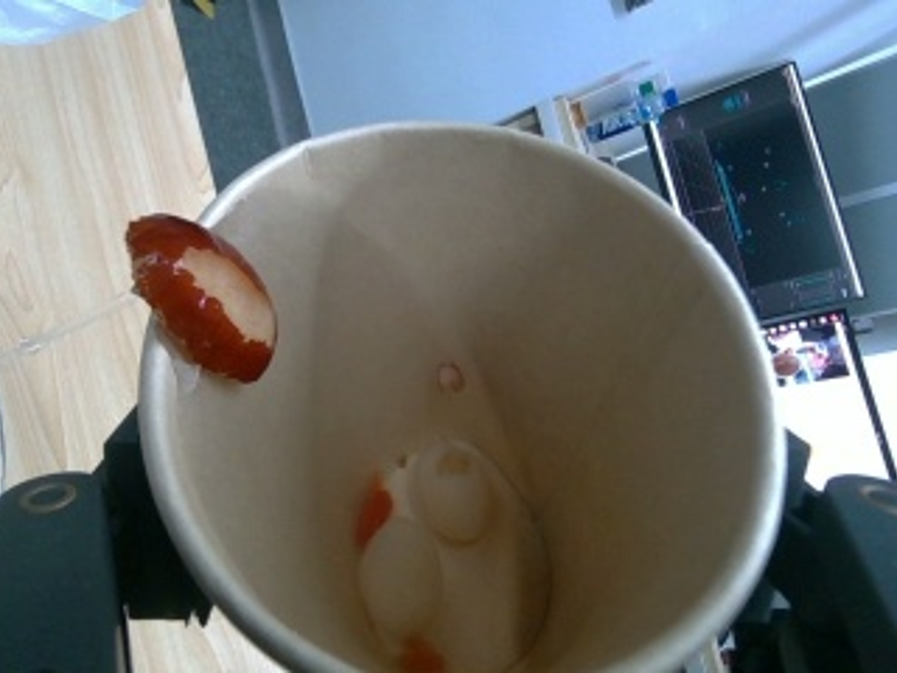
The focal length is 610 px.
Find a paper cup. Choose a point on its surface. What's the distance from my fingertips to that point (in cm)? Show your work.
Where the fingertips would meet: pixel (421, 382), depth ~ 11.2 cm
Paper cup: pixel (452, 245), depth ~ 12.6 cm
Forward = object depth - fingertip depth = 12.6 - 11.2 = 1.4 cm
Right of the fingertips ~ 0.7 cm
Down from the fingertips ~ -2.7 cm
Total distance = sqrt(forward**2 + right**2 + down**2) = sqrt(1.4**2 + 0.7**2 + (-2.7)**2) = 3.1 cm
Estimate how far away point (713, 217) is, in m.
1.62
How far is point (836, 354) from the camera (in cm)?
149.9
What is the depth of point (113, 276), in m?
0.41
